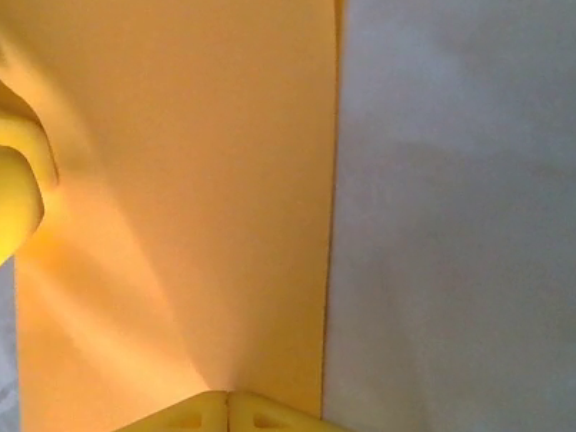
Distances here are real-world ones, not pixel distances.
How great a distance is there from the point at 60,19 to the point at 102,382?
81 millimetres

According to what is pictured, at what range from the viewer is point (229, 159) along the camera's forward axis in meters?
0.077

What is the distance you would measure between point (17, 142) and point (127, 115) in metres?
0.036

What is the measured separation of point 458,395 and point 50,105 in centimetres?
8.8

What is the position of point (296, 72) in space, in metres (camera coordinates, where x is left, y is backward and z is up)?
(-0.001, -0.065, 0.016)

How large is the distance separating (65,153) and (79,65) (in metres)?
0.021

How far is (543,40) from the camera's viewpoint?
0.155 ft

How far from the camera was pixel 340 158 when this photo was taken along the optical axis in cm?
6.4

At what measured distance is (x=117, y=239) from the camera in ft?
0.340

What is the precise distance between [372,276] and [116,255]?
5.8cm

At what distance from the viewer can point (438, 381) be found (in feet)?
0.211

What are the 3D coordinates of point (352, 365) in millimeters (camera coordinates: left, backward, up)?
(-8, -73, -19)

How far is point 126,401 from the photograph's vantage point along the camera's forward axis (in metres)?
0.122

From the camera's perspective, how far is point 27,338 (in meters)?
0.146

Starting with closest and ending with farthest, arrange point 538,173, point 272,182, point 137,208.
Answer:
1. point 538,173
2. point 272,182
3. point 137,208

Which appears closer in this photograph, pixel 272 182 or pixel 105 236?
pixel 272 182

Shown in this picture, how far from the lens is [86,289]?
0.119 metres

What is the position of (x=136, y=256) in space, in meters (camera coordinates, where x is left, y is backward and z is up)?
(0.028, -0.101, -0.007)

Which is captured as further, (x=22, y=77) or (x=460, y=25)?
(x=22, y=77)

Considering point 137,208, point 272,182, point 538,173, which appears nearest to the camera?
point 538,173

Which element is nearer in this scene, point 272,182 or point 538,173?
point 538,173

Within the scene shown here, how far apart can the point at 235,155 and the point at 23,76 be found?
0.061 metres

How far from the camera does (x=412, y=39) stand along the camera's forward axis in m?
0.054
